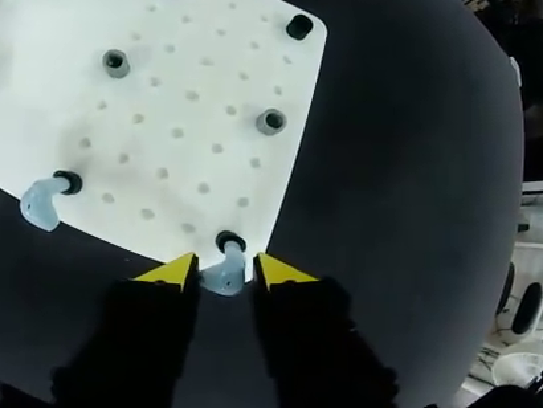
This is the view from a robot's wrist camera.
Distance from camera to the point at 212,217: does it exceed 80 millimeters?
yes
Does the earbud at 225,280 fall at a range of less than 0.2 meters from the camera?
yes
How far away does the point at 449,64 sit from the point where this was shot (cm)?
20.3 centimeters
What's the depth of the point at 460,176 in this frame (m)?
0.208 meters
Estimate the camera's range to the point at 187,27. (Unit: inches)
4.7 inches
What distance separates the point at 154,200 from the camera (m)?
0.122 meters
